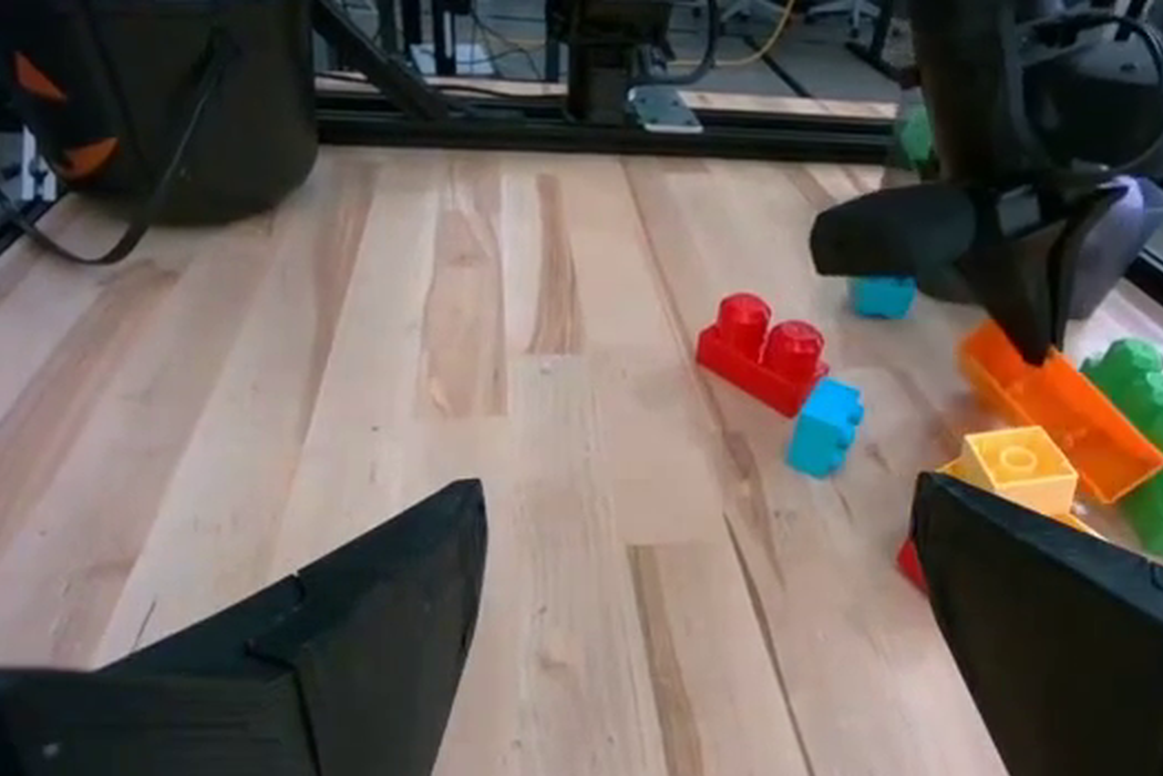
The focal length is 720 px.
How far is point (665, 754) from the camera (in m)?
0.23
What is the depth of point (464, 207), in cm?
50.3
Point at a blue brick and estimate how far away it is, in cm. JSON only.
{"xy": [825, 422], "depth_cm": 31.5}
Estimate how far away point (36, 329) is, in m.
0.35
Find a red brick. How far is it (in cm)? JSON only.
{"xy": [760, 353], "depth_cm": 37.2}
